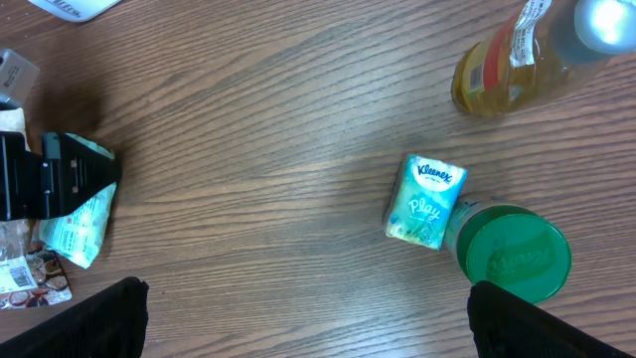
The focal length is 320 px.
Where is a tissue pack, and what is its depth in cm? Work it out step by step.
Pixel: (429, 182)
Opposite edges: (410, 242), (436, 160)
Apparent size = √((436 - 410)² + (242 - 160)²) = 86 px
Actual size ≈ 7.3 cm
Depth = focal length · actual size / apparent size = 320 · 7.3 / 86 = 27.2 cm
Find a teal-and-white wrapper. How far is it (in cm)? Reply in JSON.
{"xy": [72, 234], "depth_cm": 33.6}
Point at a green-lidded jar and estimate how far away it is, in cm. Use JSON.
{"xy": [509, 248], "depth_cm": 21.4}
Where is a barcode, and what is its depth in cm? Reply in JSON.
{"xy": [478, 71], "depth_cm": 21.9}
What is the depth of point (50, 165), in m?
0.247
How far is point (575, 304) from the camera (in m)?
0.285
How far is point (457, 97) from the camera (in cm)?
27.6
